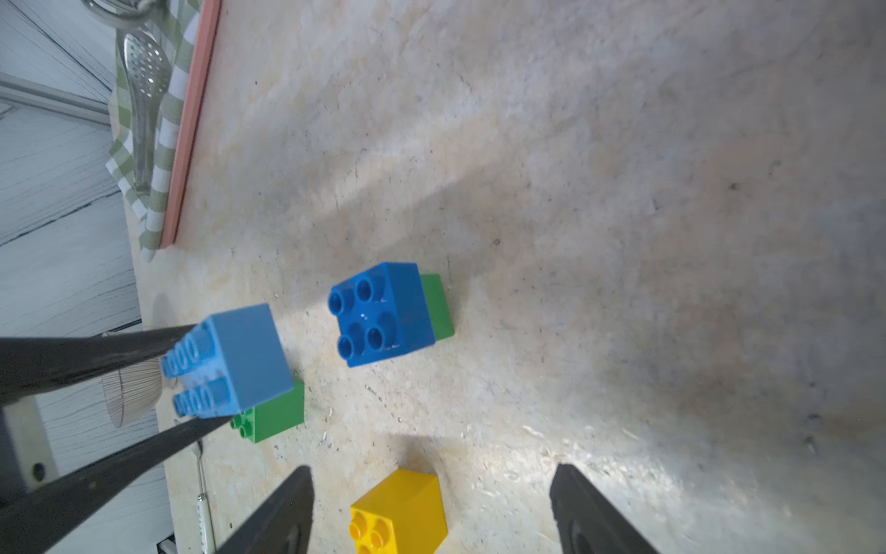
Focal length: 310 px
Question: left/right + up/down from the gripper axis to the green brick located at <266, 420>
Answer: Left 12.8 centimetres, then down 9.1 centimetres

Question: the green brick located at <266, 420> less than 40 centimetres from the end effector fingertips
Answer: Yes

